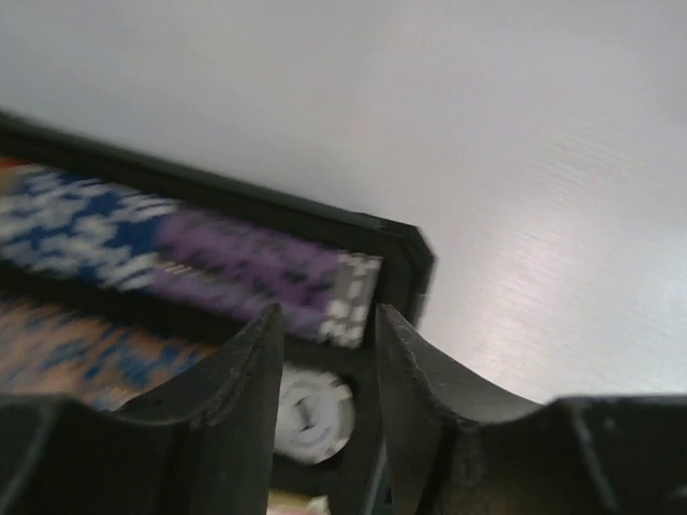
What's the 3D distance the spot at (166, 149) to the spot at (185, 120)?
0.7 in.
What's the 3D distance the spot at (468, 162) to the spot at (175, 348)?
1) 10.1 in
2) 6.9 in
2
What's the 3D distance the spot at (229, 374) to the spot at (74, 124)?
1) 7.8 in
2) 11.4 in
1
